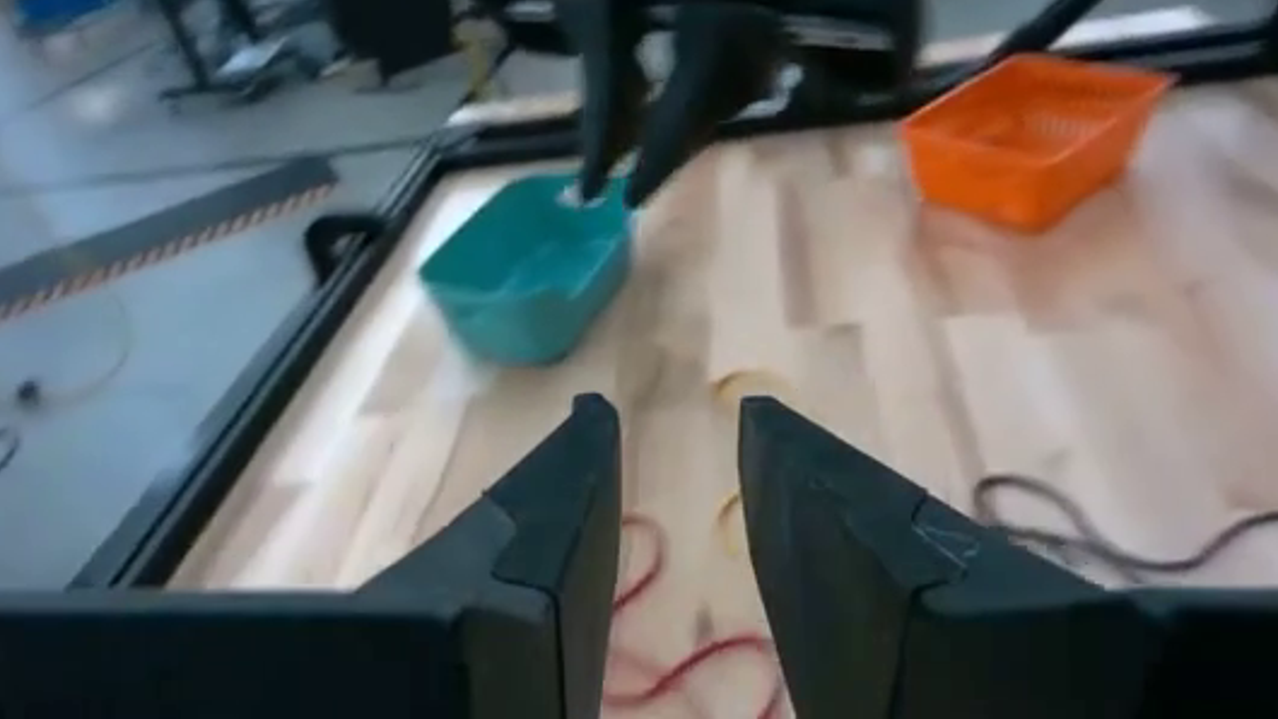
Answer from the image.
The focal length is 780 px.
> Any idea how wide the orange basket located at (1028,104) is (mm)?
Around 167 mm across.
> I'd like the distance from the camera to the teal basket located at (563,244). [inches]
The teal basket located at (563,244) sits about 23.5 in away.
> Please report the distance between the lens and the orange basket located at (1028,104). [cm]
The camera is 60.0 cm from the orange basket located at (1028,104).
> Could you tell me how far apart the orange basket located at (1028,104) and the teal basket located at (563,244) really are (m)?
Straight line: 0.375 m.
